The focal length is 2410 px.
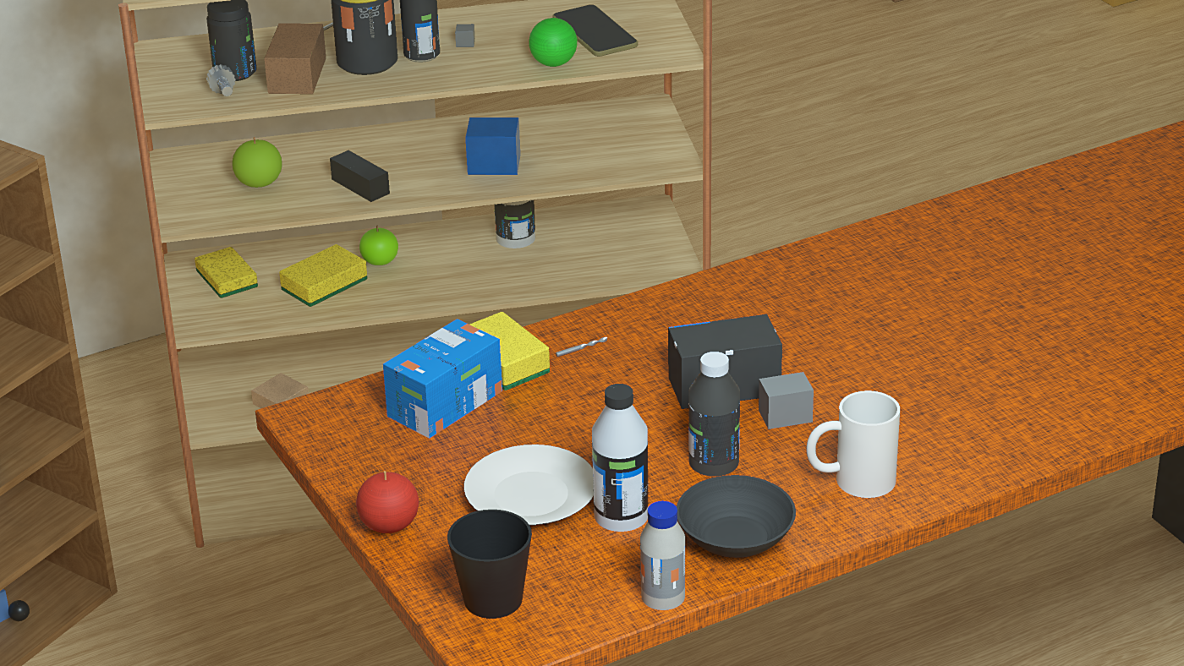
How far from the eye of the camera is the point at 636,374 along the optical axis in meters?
2.830

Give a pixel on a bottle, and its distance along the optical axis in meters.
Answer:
(662, 558), 2.433 meters

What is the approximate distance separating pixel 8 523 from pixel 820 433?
145.8 cm

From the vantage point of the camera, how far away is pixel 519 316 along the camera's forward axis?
12.842 feet

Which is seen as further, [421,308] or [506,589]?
[421,308]

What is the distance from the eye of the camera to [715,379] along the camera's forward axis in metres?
2.606

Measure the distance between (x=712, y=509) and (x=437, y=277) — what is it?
1.176 metres

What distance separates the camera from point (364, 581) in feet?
11.993

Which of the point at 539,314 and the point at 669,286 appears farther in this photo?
the point at 539,314

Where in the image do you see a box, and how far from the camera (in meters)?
[442, 378], 2.711 meters

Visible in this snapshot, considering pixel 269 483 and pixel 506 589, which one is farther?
pixel 269 483

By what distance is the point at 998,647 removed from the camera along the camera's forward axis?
3.496 metres

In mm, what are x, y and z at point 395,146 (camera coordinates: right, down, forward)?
(-298, -282, 3645)

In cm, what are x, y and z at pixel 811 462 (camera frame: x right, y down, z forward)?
(23.8, 14.1, 261.6)

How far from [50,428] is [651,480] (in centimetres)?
118.0

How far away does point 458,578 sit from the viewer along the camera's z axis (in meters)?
2.455

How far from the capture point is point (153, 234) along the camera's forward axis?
3424 millimetres

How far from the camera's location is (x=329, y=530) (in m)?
3.764

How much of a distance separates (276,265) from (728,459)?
1.261 meters
